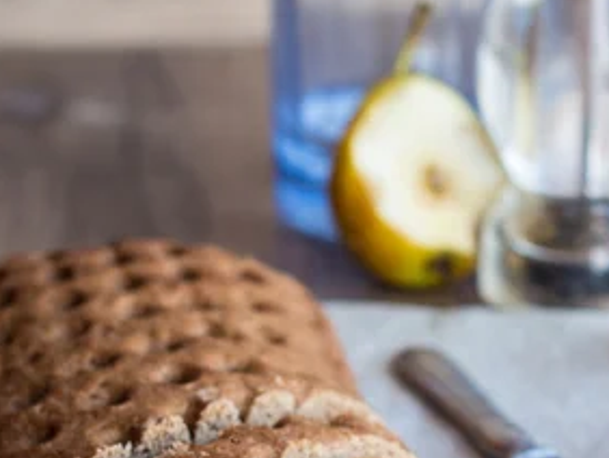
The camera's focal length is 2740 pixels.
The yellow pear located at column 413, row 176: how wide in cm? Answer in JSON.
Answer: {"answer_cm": 4.6}
